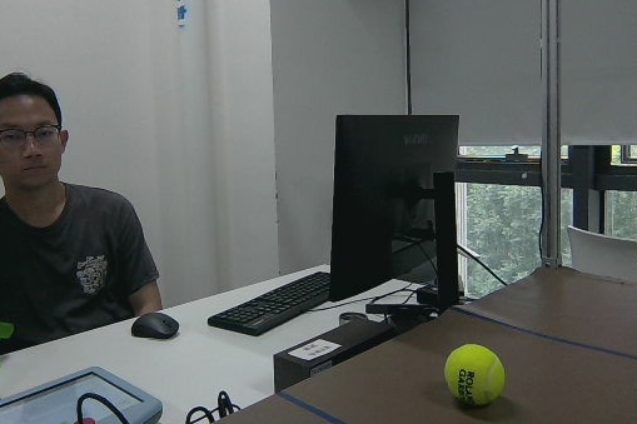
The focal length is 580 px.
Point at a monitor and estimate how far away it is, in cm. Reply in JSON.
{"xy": [393, 225], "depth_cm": 111.8}
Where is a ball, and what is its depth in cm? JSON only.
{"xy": [474, 368], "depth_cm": 66.9}
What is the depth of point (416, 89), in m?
2.942
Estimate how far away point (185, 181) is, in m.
2.508
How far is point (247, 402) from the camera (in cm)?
91.3
